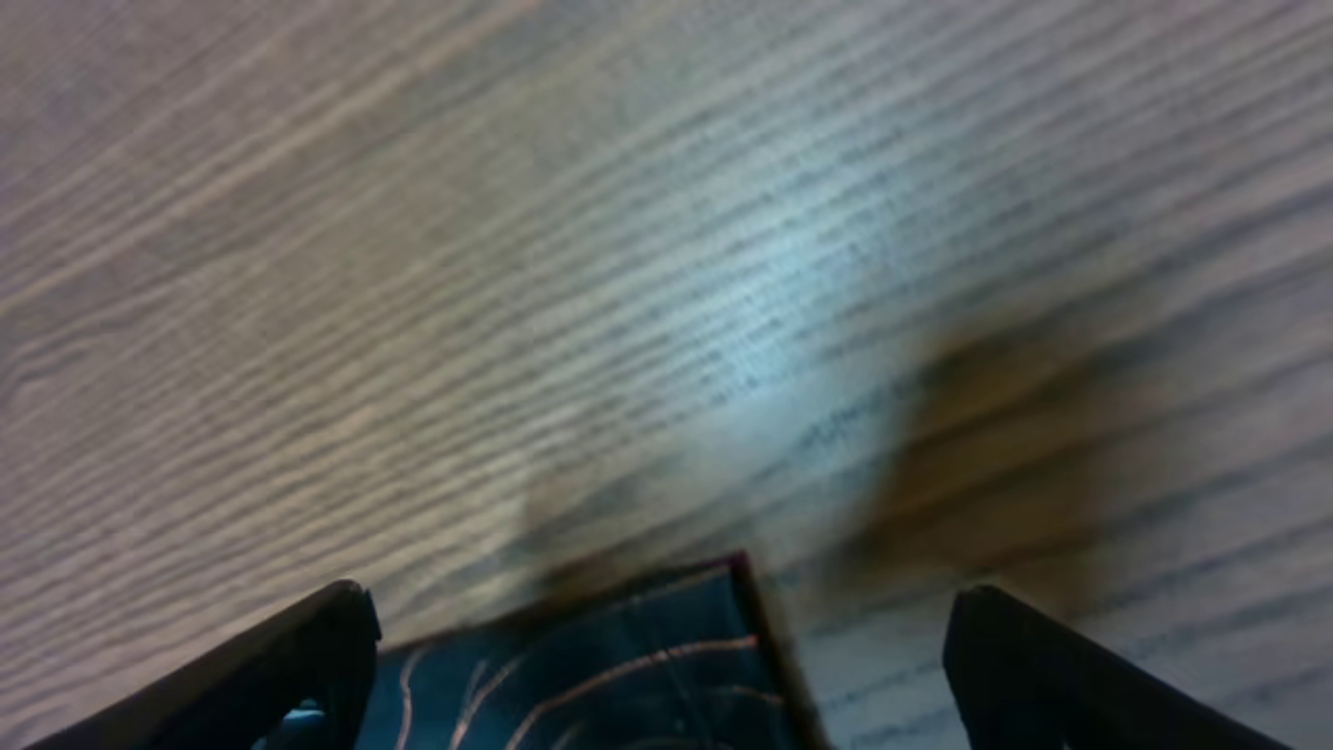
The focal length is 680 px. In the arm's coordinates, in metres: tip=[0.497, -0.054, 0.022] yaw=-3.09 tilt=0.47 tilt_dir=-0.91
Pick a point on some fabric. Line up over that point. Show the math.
Fabric: at (640, 669)
Spot straight below the gripper: (702, 562)
Gap right in the picture ≈ -0.011 m
Gap up in the picture ≈ -0.020 m
Picture right, in the arm's axes = (cos(yaw), sin(yaw)) = (cos(-3.09), sin(-3.09)) = (-0.999, -0.052)
Picture up, in the arm's axes = (-sin(yaw), cos(yaw)) = (0.052, -0.999)
Move = gap right × picture right + gap up × picture up = -0.011 × (-0.999, -0.052) + (-0.020) × (0.052, -0.999) = (0.010, 0.021) m
Target = tip + move = (0.497, -0.054) + (0.010, 0.021) = (0.507, -0.033) m
Distance to move = √(0.010² + 0.021²) = 0.023 m
Lined up before the move (within 0.02 m)? 0.023 ≥ 0.02, so no
